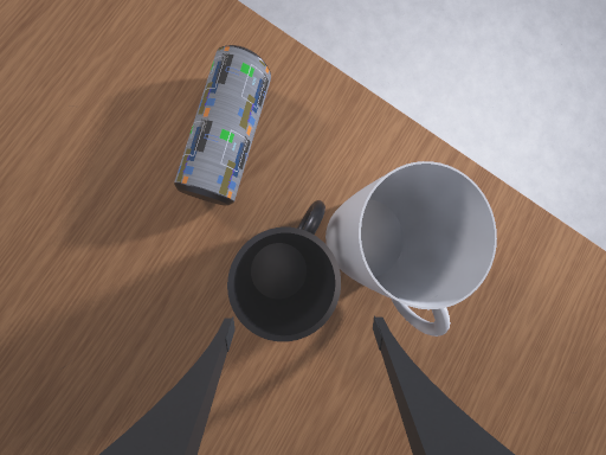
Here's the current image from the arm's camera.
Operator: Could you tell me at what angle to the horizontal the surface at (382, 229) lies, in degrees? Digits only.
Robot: 0
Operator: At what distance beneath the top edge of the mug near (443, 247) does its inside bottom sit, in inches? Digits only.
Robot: 4.6
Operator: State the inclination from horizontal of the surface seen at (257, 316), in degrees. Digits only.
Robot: 87
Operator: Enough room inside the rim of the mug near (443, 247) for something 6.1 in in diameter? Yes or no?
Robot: no
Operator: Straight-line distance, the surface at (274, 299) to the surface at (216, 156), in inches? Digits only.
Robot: 5.7
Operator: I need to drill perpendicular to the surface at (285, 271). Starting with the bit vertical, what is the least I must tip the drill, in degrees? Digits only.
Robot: 0
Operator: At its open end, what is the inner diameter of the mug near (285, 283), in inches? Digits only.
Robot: 2.7
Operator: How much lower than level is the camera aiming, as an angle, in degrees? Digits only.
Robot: 82
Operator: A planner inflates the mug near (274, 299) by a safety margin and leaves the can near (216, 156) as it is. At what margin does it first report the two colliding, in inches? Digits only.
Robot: 1.7
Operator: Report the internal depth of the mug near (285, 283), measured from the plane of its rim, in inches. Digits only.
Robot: 3.7
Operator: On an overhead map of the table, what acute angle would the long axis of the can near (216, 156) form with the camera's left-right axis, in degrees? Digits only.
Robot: 75
